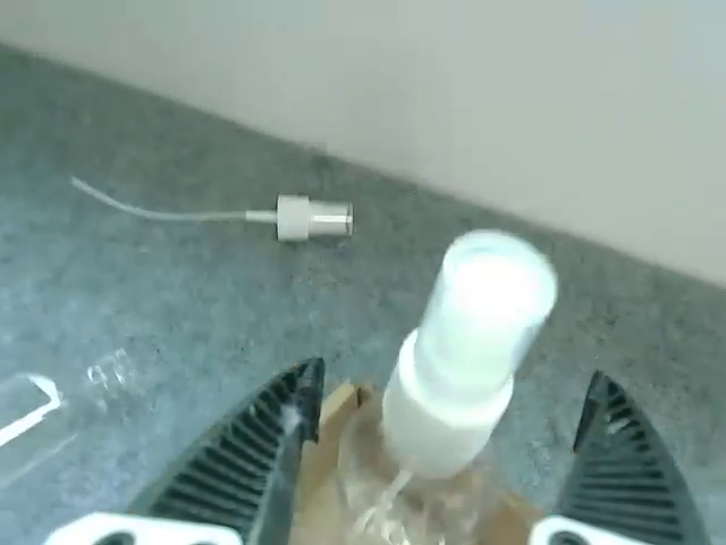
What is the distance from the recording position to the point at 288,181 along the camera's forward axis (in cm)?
31.8

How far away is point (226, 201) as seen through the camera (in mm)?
304

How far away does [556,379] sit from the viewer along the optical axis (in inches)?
9.38

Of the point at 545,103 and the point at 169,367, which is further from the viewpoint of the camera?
the point at 545,103

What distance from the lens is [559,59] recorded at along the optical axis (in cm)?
24.1

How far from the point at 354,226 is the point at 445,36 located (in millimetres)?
110

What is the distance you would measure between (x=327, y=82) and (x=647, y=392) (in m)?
0.238

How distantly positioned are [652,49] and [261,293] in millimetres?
212

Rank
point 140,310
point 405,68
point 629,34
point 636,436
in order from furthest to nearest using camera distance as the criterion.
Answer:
point 405,68 → point 140,310 → point 629,34 → point 636,436

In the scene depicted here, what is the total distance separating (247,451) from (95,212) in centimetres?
25.5

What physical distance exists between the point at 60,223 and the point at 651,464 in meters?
0.305

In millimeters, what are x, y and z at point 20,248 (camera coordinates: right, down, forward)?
(-190, -14, 274)

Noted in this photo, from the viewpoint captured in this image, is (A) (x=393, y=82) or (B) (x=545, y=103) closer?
(B) (x=545, y=103)

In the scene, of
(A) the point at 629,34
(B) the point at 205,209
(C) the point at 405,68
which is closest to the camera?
(A) the point at 629,34

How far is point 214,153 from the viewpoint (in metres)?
0.332

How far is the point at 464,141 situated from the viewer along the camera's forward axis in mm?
292

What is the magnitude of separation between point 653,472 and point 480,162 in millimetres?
231

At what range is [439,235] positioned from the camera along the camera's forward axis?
294 millimetres

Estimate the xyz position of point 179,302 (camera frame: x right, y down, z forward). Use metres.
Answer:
(-0.098, 0.015, 0.257)

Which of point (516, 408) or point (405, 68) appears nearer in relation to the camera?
point (516, 408)

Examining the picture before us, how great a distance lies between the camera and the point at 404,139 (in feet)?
1.010

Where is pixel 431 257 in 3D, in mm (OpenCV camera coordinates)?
(31, -9, 283)

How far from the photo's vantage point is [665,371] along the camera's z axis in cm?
24.3
